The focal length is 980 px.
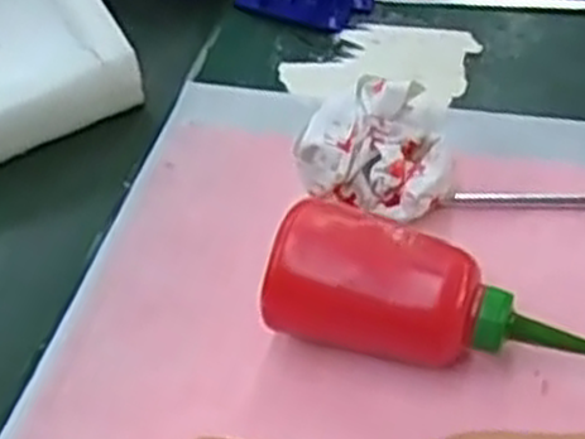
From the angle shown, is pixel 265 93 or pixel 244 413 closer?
pixel 244 413

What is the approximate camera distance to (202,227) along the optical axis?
0.555m

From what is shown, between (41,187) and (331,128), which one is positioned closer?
(331,128)

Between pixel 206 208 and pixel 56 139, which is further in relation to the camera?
pixel 56 139

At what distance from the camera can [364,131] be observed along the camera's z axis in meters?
0.517

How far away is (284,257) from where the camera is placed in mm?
470

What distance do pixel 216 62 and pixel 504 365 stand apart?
0.977ft

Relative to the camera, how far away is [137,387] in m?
0.496

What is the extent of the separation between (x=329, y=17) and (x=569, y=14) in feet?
0.543

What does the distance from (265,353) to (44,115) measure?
22.9 centimetres

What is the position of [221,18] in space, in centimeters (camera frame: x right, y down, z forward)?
(-5.0, -14.2, 68.9)

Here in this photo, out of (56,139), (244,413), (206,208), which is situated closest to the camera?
(244,413)

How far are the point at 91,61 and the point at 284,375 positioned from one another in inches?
9.73

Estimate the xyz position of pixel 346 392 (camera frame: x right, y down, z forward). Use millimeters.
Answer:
(27, 83, 478)

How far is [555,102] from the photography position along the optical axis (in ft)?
1.927

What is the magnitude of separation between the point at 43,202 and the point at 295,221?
0.227m

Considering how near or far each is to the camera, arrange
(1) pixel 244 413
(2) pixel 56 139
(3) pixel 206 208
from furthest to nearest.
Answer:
(2) pixel 56 139, (3) pixel 206 208, (1) pixel 244 413

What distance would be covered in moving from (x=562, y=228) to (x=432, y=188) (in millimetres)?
75

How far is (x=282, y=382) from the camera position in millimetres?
487

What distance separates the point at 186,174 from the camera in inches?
23.04

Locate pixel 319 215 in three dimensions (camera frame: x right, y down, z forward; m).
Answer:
(0.013, -0.002, 0.471)

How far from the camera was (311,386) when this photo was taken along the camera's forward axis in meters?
0.483

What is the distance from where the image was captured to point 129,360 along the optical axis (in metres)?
0.507
